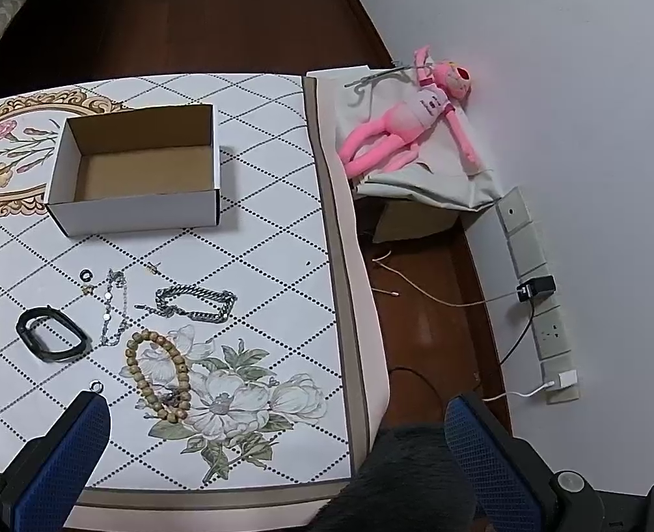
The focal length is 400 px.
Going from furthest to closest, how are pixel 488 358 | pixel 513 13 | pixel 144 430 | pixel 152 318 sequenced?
1. pixel 488 358
2. pixel 513 13
3. pixel 152 318
4. pixel 144 430

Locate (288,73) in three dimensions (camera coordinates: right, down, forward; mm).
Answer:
(-106, -601, 1160)

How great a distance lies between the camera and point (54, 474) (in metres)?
0.066

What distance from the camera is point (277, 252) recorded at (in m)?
0.430

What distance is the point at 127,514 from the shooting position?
0.289 metres

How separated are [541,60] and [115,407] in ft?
2.783

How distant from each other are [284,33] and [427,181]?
0.846 metres

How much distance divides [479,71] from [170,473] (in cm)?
92.6

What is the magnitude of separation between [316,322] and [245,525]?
0.214 meters

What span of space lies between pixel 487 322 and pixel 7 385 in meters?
0.903

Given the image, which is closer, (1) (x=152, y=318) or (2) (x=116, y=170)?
(1) (x=152, y=318)

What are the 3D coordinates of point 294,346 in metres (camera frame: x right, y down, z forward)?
(-0.031, 0.080, 0.395)

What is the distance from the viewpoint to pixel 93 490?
0.951 ft

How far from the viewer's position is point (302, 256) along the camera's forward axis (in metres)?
0.435

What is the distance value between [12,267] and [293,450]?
0.360m

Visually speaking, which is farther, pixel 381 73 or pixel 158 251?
pixel 381 73

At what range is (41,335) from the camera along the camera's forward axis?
0.332 meters

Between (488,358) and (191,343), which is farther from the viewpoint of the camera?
(488,358)

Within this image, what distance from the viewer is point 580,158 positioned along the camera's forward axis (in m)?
0.583

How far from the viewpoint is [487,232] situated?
2.852 feet

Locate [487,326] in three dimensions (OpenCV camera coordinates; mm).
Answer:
(376, 136, 883)

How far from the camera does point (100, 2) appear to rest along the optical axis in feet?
3.797

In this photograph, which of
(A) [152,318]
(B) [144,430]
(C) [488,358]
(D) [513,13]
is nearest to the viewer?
(B) [144,430]
